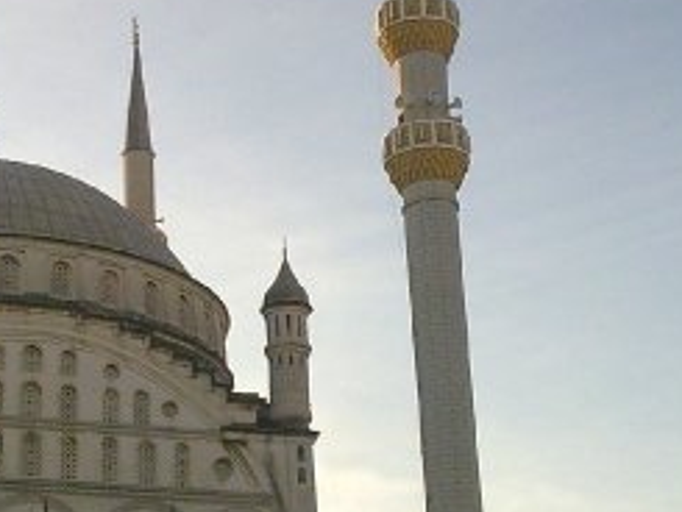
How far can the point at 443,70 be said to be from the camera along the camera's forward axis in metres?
43.0

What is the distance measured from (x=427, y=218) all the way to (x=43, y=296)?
11228 millimetres

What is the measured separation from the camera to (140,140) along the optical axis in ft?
198

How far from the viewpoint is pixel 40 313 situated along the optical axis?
1688 inches

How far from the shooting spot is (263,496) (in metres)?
43.5

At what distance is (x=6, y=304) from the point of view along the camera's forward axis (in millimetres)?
42705

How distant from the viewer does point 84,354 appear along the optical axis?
43.0 metres

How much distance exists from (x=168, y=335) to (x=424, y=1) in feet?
40.2

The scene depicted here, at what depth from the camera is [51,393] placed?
1658 inches

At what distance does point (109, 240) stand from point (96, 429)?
7.62m

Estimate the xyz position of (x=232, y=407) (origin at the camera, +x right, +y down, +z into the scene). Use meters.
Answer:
(-3.07, 4.29, 44.66)

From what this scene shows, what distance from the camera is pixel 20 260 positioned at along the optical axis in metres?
45.6

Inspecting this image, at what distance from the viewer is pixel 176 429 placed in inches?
1704

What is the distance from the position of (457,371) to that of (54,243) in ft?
43.6

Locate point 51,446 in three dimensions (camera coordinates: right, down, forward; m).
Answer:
(-7.64, 5.03, 41.37)

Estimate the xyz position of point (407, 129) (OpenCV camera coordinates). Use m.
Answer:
(1.71, -3.27, 41.57)
